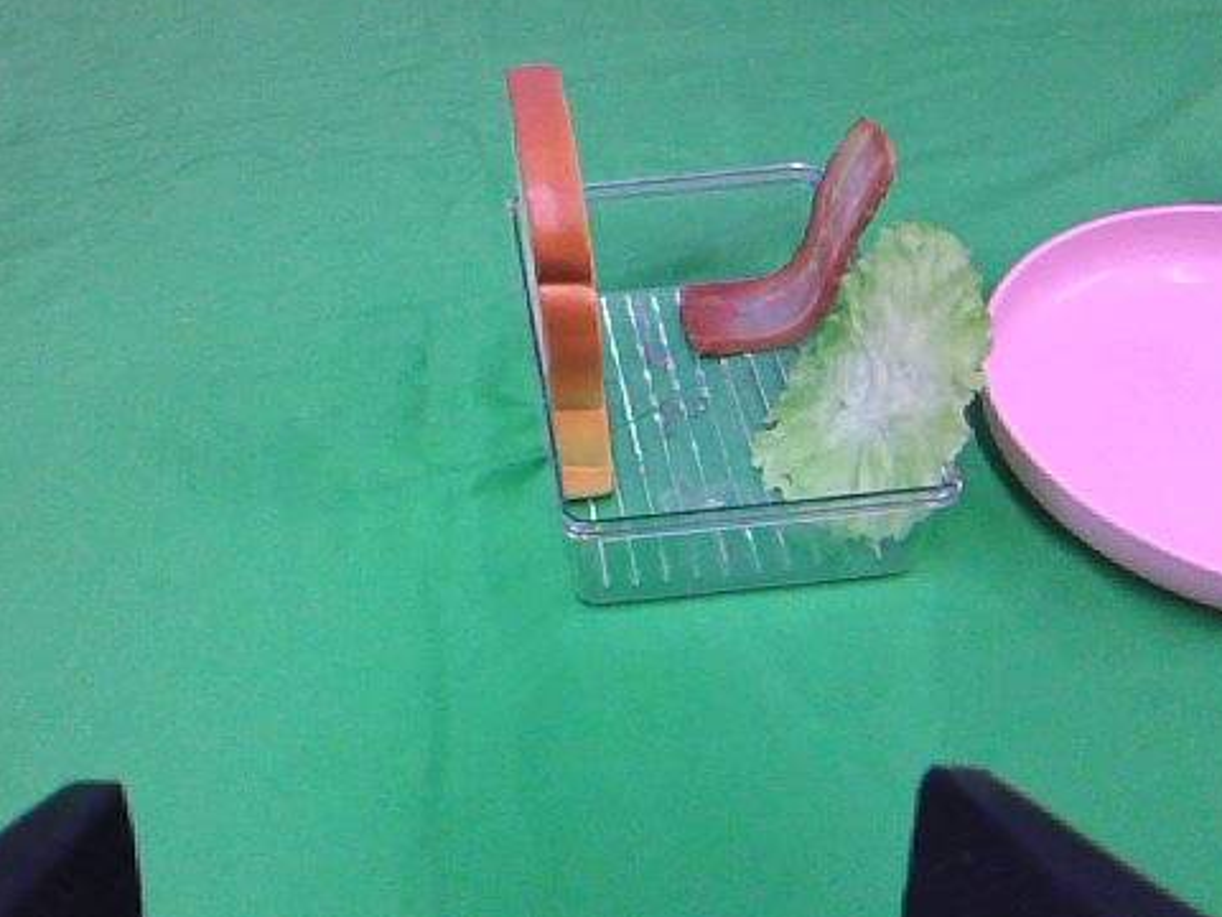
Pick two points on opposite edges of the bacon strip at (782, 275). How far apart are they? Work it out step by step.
Physical size ≈ 10.3 cm
Endpoints: (703, 353), (894, 167)
Apparent size = √((894 - 703)² + (353 - 167)²) = 267 px
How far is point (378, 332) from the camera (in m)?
0.546
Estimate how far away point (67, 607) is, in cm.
45.4
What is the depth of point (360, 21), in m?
0.721
